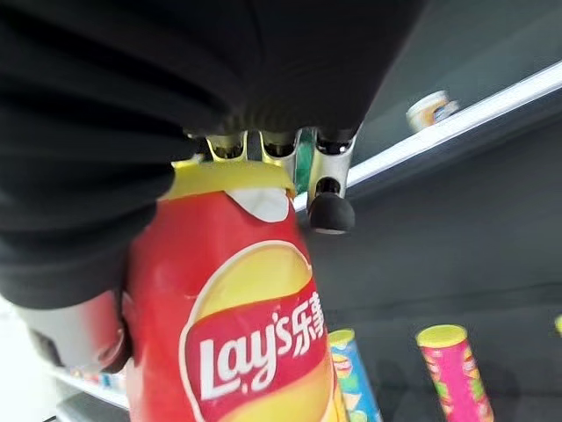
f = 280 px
**Question:** does the camera sit more than 80 centimeters from point (534, 326)
**Answer:** no

**Question:** Which one is closer to the lens, point (359, 66) or point (475, 17), in this image? Use a full sentence.
**Answer:** For point (359, 66) versus point (475, 17), closer to the camera is point (359, 66).

**Question:** Work out whether point (163, 336) or point (481, 272) is the more distant one. Use a full sentence.
**Answer:** Checking point (163, 336) against point (481, 272), the farther from the camera turns out to be point (481, 272).

**Question:** What's the camera's distance to point (126, 373)? Use a full sentence.
**Answer:** Relative to the camera, point (126, 373) sits at a depth of 8.2 centimeters.

**Question:** What's the camera depth reading for point (212, 127)? Use a full sentence.
**Answer:** The camera is separated from point (212, 127) by 6.3 centimeters.

**Question:** Tell me how far it is between point (212, 127) and point (163, 336). Use a full sentence.
**Answer:** As the crow flies, point (212, 127) to point (163, 336) is 5.5 centimeters.

